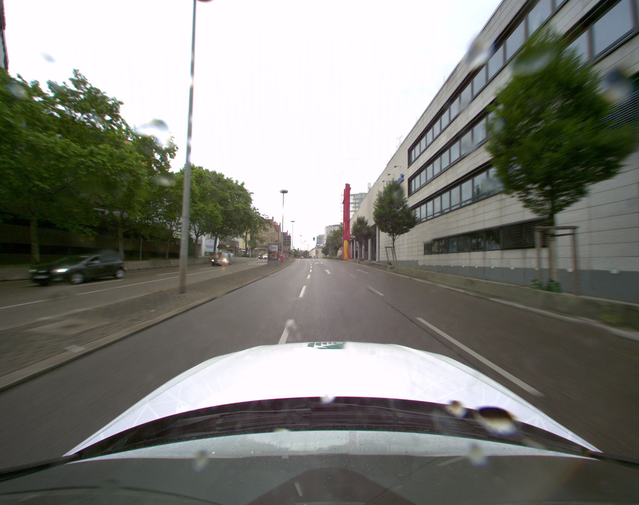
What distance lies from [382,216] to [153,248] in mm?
38360

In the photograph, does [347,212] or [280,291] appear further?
[347,212]

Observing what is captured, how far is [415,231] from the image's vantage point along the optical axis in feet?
88.4

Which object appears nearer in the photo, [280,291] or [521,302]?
[521,302]

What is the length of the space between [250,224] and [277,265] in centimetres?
2084

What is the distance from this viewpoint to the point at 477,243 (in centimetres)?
2006

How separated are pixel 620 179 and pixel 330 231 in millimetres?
58114

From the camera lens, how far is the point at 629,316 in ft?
14.7

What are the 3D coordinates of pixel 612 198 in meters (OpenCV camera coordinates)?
(10.66, -1.92, 8.83)

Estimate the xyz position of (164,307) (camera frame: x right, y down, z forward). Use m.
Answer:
(-4.34, 1.50, 6.48)

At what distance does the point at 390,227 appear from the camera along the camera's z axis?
21.2m

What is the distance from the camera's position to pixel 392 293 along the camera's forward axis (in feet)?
29.7

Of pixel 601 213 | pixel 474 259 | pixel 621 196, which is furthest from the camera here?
pixel 474 259

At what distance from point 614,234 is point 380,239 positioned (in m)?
33.5

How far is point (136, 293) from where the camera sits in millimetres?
8926

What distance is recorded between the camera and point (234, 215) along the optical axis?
4142 centimetres

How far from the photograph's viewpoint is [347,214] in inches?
1992

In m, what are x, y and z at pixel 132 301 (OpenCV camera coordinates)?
(-5.43, 1.41, 6.79)

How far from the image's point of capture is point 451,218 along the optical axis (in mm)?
19650

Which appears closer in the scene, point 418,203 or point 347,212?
point 418,203

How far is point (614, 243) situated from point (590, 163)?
5.11 metres

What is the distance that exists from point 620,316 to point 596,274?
22.1ft

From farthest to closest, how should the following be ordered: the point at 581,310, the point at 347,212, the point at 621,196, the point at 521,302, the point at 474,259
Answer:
the point at 347,212 → the point at 474,259 → the point at 621,196 → the point at 521,302 → the point at 581,310
